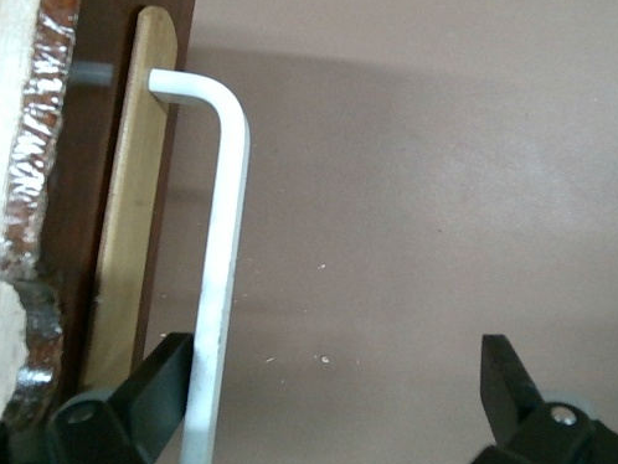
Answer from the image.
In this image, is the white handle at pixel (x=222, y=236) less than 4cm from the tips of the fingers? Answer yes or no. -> no
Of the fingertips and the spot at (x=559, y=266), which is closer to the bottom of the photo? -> the fingertips
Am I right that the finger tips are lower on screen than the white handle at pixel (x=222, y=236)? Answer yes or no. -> yes
